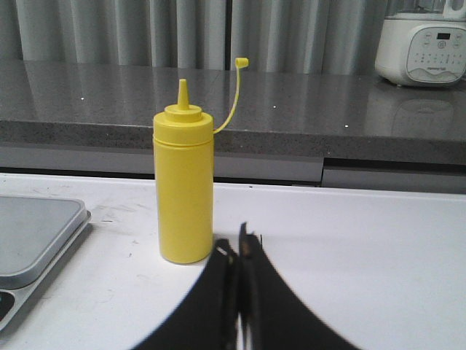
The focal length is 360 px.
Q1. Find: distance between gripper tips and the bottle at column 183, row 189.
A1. about 0.257 metres

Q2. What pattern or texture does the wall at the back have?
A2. It is divided by vertical lines into plain, pale panels.

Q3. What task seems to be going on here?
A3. The gripper may be about to reach for the yellow squeeze bottle, though it isn't holding anything yet.

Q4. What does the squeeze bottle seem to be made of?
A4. It seems to be made of plastic.

